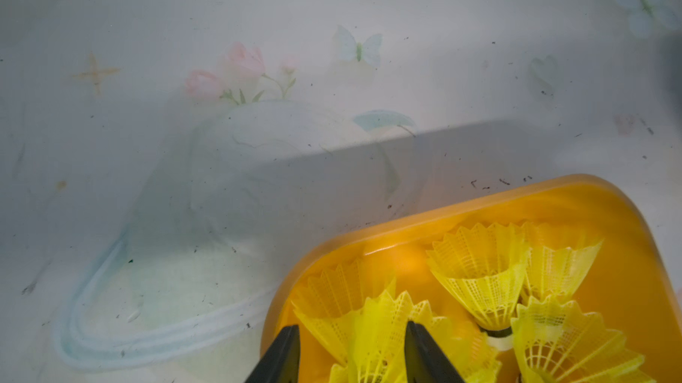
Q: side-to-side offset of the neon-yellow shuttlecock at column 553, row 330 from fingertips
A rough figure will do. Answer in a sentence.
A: With respect to the gripper tips, the lateral displacement of the neon-yellow shuttlecock at column 553, row 330 is 132 mm to the right.
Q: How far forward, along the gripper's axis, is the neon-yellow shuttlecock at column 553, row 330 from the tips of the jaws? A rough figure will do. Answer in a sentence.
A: The axial distance from the jaws to the neon-yellow shuttlecock at column 553, row 330 is 44 mm.
